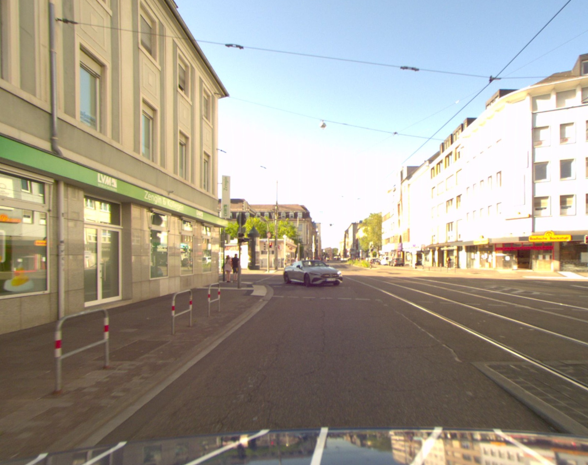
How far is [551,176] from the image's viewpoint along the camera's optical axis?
27660 mm

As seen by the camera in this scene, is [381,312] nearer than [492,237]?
Yes

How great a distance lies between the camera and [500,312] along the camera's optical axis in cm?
863

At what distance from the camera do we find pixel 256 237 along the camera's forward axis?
136ft

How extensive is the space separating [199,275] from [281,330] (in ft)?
33.6

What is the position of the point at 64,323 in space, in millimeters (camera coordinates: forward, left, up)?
(8441, 5400, -2194)

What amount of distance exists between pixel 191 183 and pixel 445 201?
4061 centimetres

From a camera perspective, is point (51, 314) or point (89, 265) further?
point (89, 265)

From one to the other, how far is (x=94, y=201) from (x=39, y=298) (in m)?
3.37

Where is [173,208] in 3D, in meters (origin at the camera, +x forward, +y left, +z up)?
(13.37, 4.45, 0.82)

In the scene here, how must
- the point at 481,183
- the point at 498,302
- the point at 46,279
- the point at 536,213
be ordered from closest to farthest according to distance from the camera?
the point at 46,279, the point at 498,302, the point at 536,213, the point at 481,183

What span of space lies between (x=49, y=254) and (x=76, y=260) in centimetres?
85

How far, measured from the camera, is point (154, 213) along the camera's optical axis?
41.3 feet

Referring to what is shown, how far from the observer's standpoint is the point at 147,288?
12.1 metres

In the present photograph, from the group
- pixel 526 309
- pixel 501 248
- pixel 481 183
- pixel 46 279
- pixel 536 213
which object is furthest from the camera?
pixel 481 183

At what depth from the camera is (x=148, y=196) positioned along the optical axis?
38.4ft

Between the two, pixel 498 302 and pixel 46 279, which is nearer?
pixel 46 279

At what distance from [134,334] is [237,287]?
10761 millimetres

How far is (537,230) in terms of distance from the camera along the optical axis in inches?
1093

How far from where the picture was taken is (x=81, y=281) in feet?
29.9

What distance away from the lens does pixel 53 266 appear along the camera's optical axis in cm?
825

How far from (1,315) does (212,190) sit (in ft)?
42.9

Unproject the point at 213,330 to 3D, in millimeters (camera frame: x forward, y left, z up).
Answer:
(7818, 1789, -2269)
